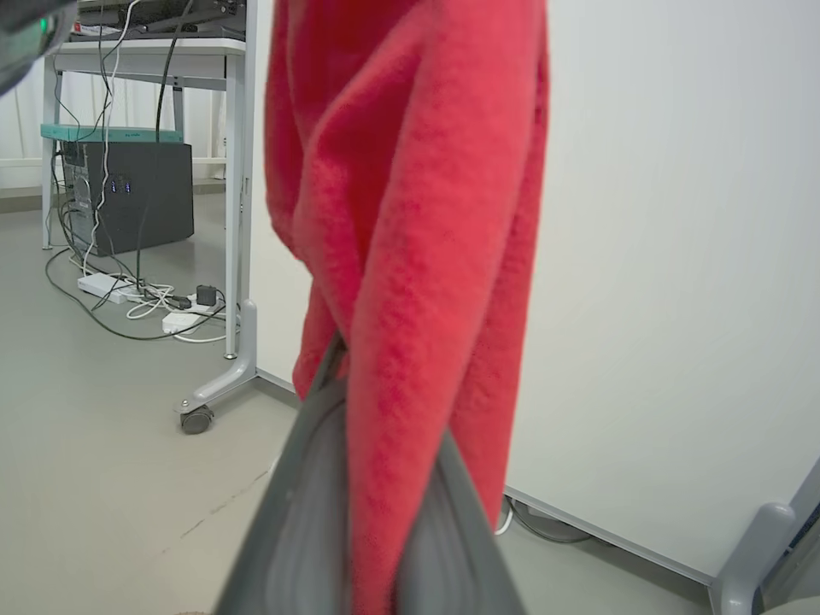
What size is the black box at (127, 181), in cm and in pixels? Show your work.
Real size ≈ 45.4 cm
Opposite edges: (126, 142), (129, 250)
Size in pixels = √((129 - 126)² + (250 - 142)²) = 108 px
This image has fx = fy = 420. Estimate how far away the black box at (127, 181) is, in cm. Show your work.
Depth = focal length · real size / size in pixels = 420 · 45.4 / 108 = 176.6 cm
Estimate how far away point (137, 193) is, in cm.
177.4
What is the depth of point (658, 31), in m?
0.472
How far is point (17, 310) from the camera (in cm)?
124.2
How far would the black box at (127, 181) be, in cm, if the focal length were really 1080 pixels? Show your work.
Depth = focal length · real size / size in pixels = 1080 · 45.4 / 108 = 454.0 cm
